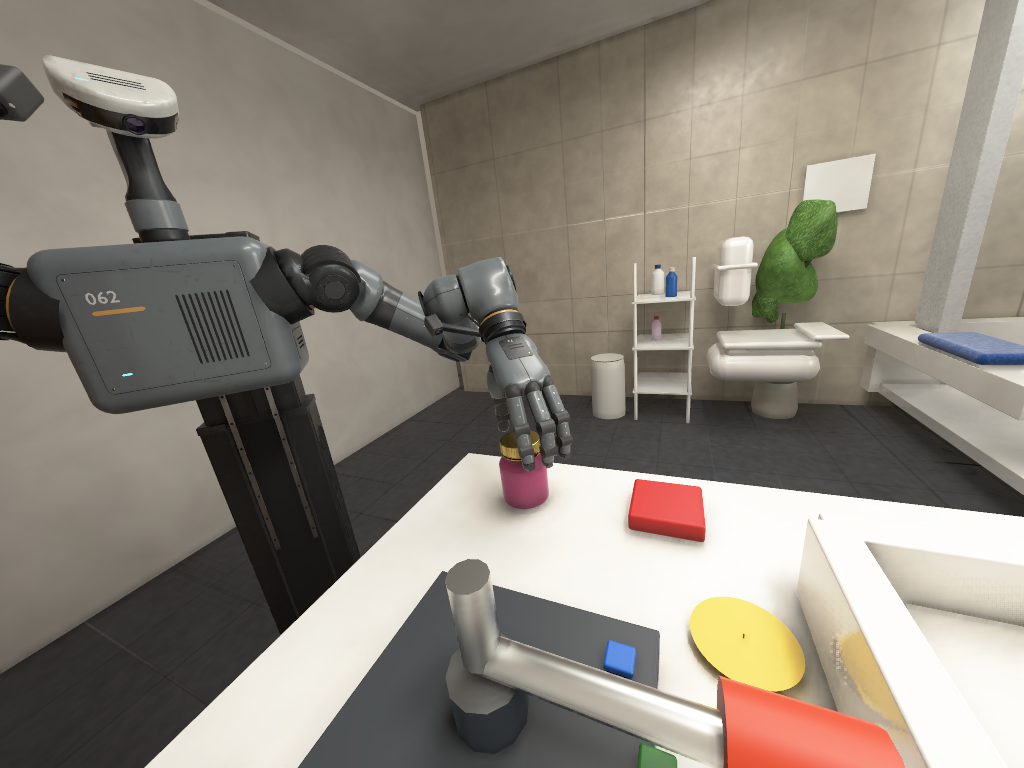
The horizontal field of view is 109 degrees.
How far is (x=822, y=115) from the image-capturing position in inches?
87.86

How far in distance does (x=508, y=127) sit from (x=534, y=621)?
349.4cm

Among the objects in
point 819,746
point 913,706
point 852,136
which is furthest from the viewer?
point 852,136

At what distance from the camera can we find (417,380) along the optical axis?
347.0 cm

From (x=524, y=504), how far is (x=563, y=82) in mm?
3292

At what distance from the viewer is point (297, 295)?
1.998 ft

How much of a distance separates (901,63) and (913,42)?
0.304 ft

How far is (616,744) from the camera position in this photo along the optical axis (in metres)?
0.216

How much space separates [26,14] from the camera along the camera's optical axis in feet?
4.454

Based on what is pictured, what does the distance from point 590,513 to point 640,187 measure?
292.1 cm

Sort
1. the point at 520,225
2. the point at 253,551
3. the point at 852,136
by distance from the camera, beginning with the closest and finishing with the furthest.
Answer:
the point at 253,551 < the point at 852,136 < the point at 520,225

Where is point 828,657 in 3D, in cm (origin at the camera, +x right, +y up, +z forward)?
(22.5, -19.4, 25.8)

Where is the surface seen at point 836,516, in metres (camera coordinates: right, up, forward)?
(0.269, -0.110, 0.302)

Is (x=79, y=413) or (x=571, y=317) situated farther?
(x=571, y=317)

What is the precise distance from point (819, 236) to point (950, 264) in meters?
0.624

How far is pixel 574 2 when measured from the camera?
2.142 meters

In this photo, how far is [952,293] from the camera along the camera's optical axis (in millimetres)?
1959

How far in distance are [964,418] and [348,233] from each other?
3.826m

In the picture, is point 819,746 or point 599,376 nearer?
point 819,746

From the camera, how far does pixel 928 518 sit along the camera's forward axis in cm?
39.3

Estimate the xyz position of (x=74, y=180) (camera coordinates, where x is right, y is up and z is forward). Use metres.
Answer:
(-1.771, 0.824, 1.475)

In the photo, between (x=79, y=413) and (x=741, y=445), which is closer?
(x=79, y=413)

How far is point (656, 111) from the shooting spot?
8.345 feet
